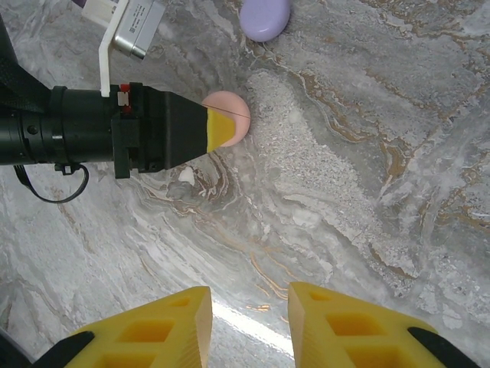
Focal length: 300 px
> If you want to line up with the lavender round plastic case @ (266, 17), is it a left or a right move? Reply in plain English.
In the photo, the lavender round plastic case @ (266, 17) is found to the right of the gripper.
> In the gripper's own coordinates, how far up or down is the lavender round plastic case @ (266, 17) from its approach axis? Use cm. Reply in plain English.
The TCP, moving up or down in the end effector's frame to center on the lavender round plastic case @ (266, 17), needs to go 9.5cm up.
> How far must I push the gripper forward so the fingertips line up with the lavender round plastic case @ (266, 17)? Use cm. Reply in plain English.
The approach-axis offset between the TCP and the lavender round plastic case @ (266, 17) is 24.7cm.
